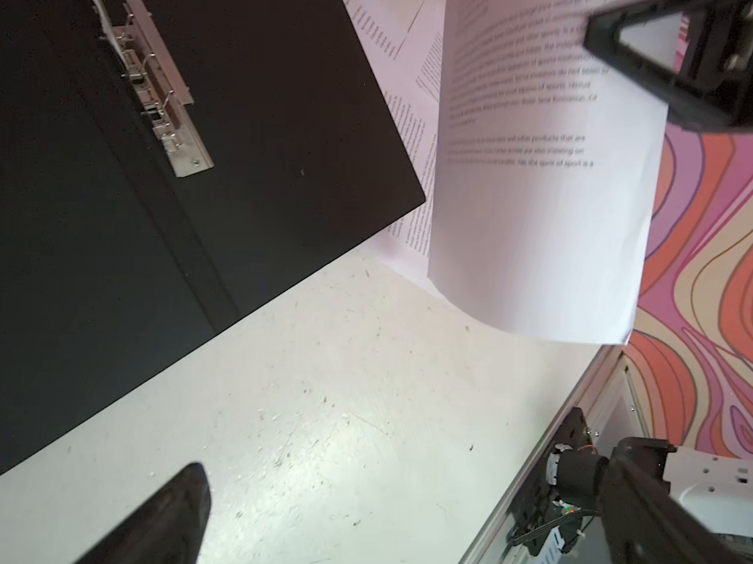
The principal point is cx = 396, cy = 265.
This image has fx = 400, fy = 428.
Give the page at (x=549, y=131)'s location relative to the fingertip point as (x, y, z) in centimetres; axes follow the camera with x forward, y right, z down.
[12.4, 8.2, -11.9]
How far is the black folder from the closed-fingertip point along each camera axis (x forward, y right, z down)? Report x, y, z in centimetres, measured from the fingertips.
[13.2, -20.7, -4.9]
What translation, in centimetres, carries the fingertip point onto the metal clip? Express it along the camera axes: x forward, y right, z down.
[18.6, -17.6, -17.7]
